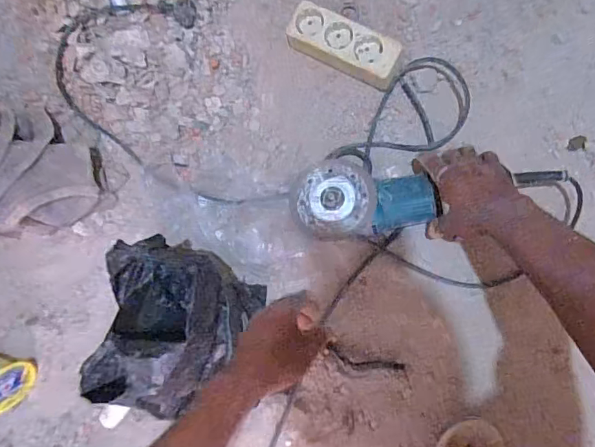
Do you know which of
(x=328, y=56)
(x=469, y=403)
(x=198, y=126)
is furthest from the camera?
(x=198, y=126)

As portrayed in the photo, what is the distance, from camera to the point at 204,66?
0.732 meters

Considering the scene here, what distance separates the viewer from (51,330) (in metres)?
0.738

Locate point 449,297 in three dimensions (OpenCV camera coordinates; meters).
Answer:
(0.201, 0.097, 0.611)

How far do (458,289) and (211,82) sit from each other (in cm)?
45.7

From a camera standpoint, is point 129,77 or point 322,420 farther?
point 129,77

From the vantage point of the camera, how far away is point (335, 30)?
660mm

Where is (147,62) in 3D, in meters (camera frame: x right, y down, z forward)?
(-0.212, -0.232, 0.748)

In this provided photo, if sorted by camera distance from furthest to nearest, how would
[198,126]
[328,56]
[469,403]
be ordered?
[198,126], [328,56], [469,403]

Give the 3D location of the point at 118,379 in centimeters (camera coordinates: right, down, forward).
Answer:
(-18.5, 16.5, 53.6)

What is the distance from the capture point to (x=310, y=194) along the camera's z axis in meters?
0.594

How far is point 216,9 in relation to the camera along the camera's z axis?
29.07 inches

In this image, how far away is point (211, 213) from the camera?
0.704 m

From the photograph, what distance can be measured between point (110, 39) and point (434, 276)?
0.580 metres

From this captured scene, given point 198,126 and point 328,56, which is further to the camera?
point 198,126

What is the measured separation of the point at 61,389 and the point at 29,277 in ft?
0.538

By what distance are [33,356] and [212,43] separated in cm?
51.3

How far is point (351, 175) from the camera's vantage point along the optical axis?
1.937 feet

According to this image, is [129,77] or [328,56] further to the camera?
[129,77]

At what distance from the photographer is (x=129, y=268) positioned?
23.33 inches

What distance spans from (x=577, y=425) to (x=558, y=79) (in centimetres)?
46.3

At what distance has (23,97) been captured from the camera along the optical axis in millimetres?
808

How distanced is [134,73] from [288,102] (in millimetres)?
228
